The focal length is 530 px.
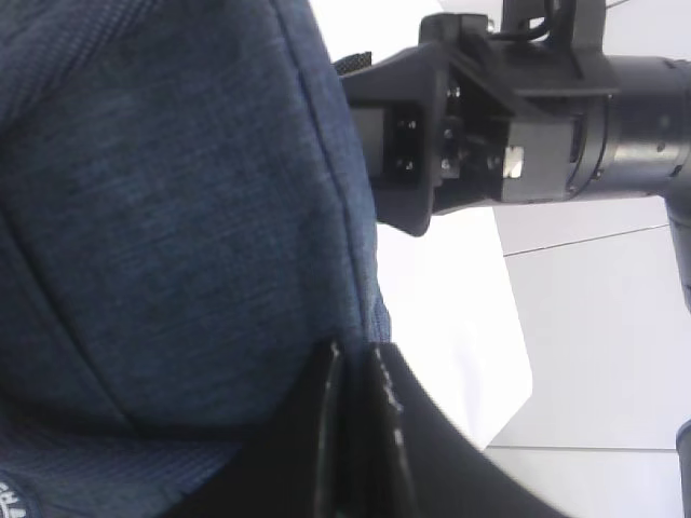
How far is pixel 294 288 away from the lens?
0.113m

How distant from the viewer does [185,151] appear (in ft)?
0.355

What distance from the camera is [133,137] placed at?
0.354ft

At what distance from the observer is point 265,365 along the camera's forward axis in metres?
0.119

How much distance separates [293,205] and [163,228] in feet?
0.092

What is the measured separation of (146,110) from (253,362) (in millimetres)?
58

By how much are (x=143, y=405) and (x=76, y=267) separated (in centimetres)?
3.5

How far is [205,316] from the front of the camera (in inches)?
4.60

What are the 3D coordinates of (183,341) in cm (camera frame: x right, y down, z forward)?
(-3.7, 2.2, 11.9)

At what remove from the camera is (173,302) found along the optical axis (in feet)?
0.381

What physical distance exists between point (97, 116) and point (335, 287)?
59 millimetres

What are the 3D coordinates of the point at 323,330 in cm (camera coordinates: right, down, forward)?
(-0.5, 1.8, 11.3)

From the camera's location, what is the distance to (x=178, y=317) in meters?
0.117

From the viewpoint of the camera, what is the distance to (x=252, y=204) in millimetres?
110

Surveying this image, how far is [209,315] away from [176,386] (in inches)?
0.78

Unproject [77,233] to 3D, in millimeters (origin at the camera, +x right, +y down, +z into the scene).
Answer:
(-57, -2, 113)

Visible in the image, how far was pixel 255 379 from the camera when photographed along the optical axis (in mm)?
121

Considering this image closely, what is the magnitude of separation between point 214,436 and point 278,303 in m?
0.038
